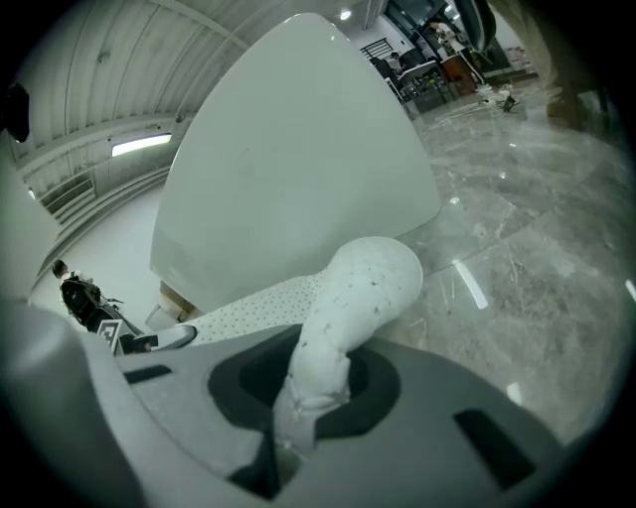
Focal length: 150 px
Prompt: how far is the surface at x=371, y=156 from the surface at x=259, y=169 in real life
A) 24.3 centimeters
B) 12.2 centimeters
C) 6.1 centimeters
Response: A

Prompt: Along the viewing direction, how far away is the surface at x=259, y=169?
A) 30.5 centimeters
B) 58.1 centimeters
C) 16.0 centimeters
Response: A

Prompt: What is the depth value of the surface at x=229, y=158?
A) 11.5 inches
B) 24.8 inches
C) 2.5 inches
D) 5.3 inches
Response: A

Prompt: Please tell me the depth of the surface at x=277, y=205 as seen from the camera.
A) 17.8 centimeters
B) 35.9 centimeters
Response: B

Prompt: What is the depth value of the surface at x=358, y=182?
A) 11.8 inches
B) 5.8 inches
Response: A

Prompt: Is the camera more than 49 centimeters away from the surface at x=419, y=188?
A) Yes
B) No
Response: B

